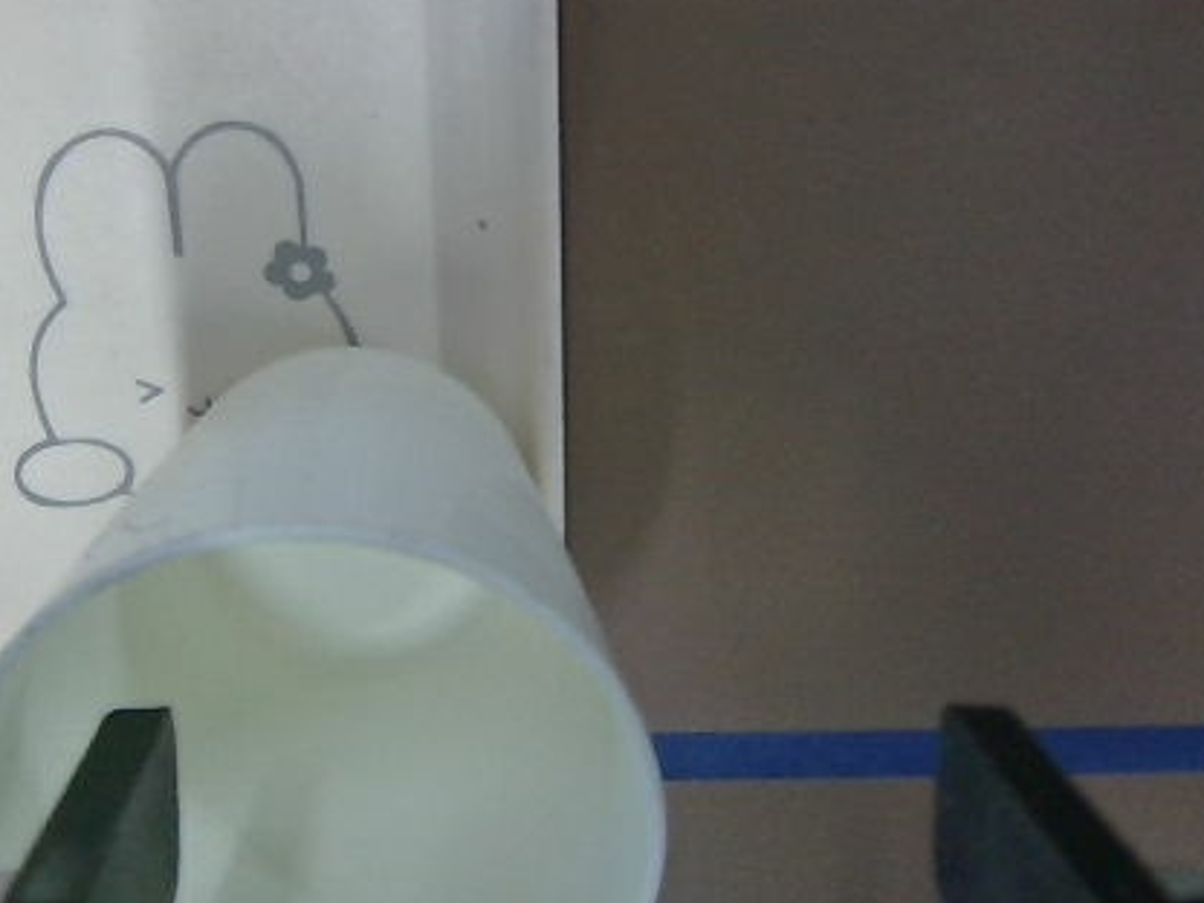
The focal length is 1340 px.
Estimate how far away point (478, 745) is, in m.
0.198
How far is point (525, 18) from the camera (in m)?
0.200
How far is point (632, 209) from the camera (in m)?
0.212
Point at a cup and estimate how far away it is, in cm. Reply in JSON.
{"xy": [418, 771], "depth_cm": 19.9}
